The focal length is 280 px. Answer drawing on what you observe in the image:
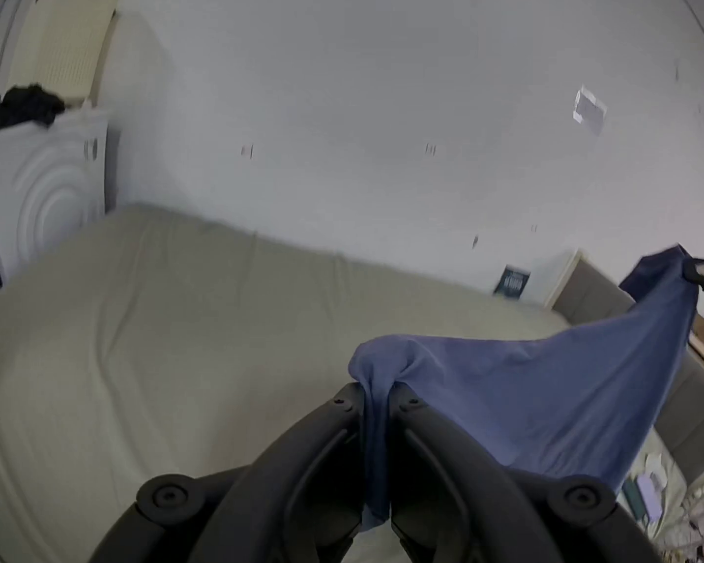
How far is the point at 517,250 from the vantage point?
3.770 ft

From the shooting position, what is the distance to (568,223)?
107.9 cm

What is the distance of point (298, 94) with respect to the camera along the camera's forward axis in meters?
0.828

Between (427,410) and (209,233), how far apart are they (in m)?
0.988

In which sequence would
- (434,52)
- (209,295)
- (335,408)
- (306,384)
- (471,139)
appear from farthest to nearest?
(471,139) → (434,52) → (209,295) → (306,384) → (335,408)

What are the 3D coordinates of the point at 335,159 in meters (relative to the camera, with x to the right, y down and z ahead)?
(-0.067, -0.441, 0.948)

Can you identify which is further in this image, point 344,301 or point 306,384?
point 344,301

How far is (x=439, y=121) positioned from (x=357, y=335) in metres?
0.810

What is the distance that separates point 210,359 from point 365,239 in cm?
76.3

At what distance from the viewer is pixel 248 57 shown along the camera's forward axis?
2.440 ft

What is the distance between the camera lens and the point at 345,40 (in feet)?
2.407

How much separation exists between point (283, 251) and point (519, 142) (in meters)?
1.035

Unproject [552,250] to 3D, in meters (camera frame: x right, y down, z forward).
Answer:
(0.998, -0.143, 1.149)

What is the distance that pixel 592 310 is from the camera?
0.931 m

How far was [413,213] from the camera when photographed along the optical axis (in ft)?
3.463

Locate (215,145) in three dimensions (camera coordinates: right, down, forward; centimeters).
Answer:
(-52.5, -50.1, 89.7)

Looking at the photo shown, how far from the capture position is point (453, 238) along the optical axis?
3.653 ft

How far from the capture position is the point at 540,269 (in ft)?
3.935

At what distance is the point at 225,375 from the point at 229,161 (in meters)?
0.805

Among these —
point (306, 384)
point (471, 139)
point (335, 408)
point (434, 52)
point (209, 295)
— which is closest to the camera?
point (335, 408)

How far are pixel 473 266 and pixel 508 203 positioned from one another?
0.326 metres

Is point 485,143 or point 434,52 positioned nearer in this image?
point 434,52
